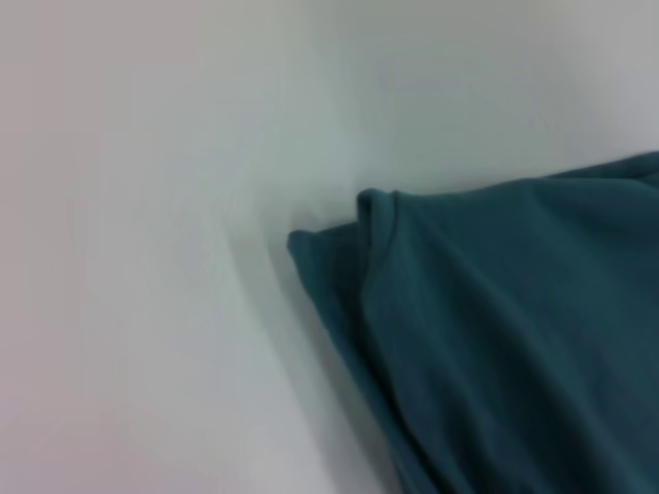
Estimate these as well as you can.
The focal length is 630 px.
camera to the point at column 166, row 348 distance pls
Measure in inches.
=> 7.8
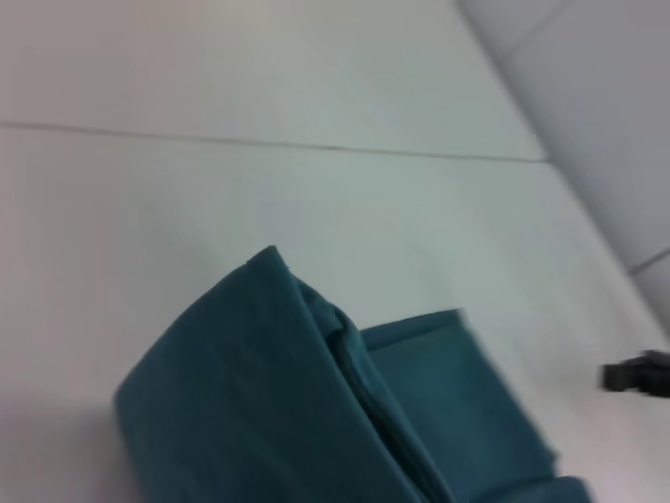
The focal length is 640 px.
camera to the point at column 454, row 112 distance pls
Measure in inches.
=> 33.8
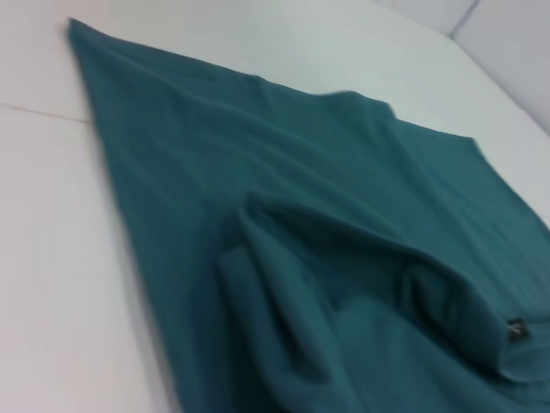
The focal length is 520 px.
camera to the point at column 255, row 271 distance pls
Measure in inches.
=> 11.8
